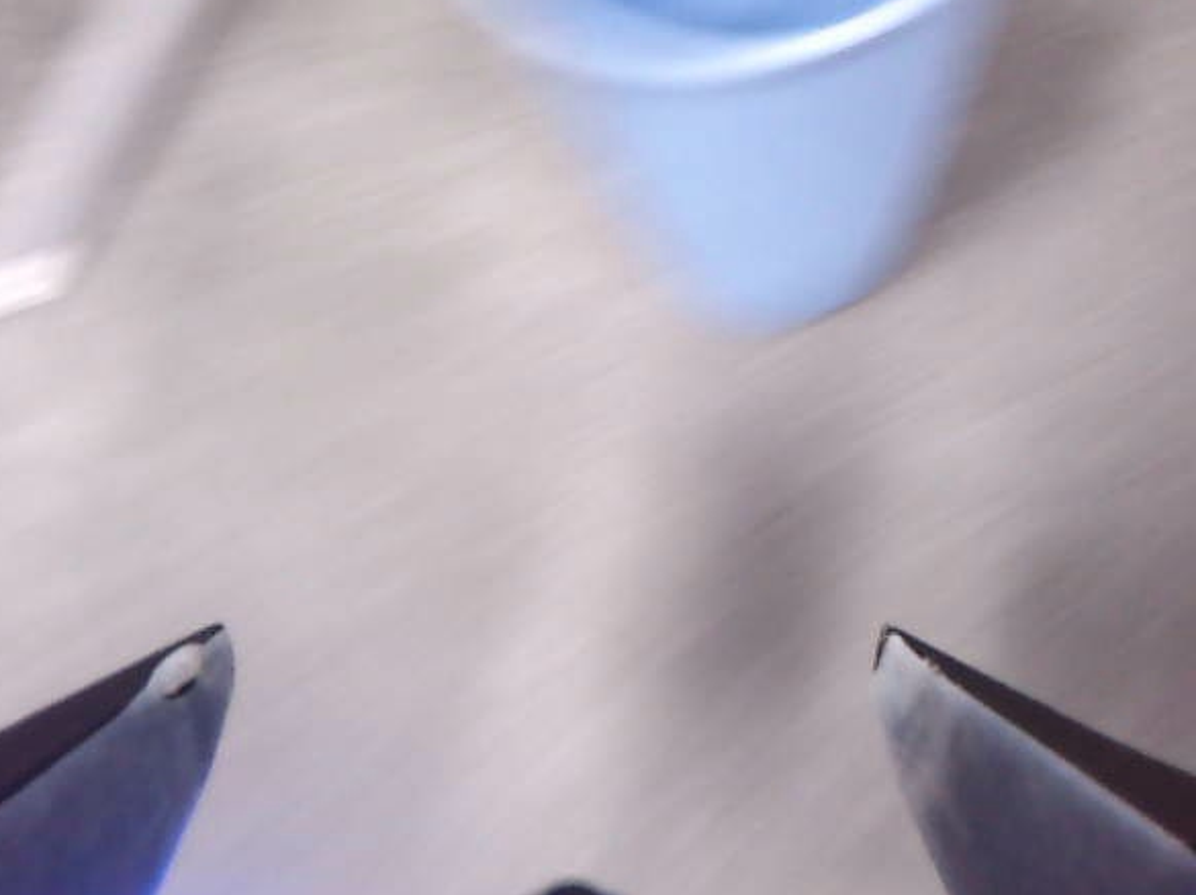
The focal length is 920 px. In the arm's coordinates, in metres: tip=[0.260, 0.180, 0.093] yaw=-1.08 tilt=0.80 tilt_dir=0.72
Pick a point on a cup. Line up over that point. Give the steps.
Cup: at (767, 129)
Where the gripper would land: (638, 730)
Offset right in the image ≈ 0.036 m
Offset up in the image ≈ 0.087 m
Image right, in the arm's axes = (cos(yaw), sin(yaw)) = (cos(-1.08), sin(-1.08)) = (0.471, -0.882)
Image up, in the arm's axes = (-sin(yaw), cos(yaw)) = (0.882, 0.471)
Move = offset right × image right + offset up × image up = 0.036 × (0.471, -0.882) + 0.087 × (0.882, 0.471) = (0.094, 0.009) m
Goal = tip + move = (0.260, 0.180) + (0.094, 0.009) = (0.354, 0.189) m
Distance to move = √(0.094² + 0.009²) = 0.094 m
Lined up before moving (within 0.02 m)? 0.094 ≥ 0.02, so no
